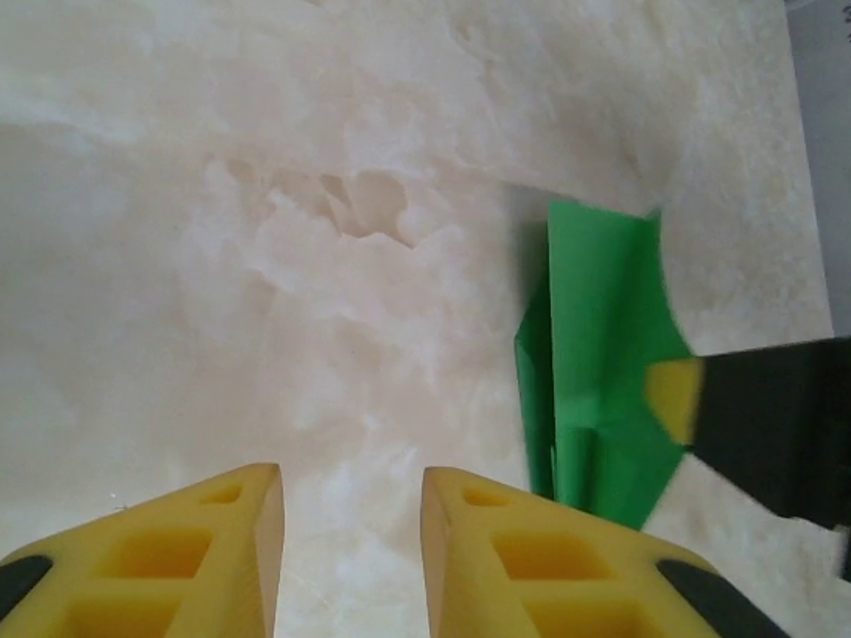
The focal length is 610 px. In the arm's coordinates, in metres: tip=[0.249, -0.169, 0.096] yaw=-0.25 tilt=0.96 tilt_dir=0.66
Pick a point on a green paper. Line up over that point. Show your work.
Green paper: at (601, 315)
Going straight down, the gripper lands at: (135, 467)
Offset right in the picture ≈ 0.196 m
Offset up in the picture ≈ 0.060 m
Picture right, in the arm's axes = (cos(yaw), sin(yaw)) = (cos(-0.25), sin(-0.25)) = (0.969, -0.247)
Picture up, in the arm's axes = (-sin(yaw), cos(yaw)) = (0.247, 0.969)
Move = offset right × picture right + offset up × picture up = 0.196 × (0.969, -0.247) + 0.060 × (0.247, 0.969) = (0.205, 0.010) m
New position = tip + move = (0.249, -0.169) + (0.205, 0.010) = (0.454, -0.159) m
Distance to move = √(0.205² + 0.010²) = 0.205 m
Already lined up (within 0.02 m)? 0.205 ≥ 0.02, so no
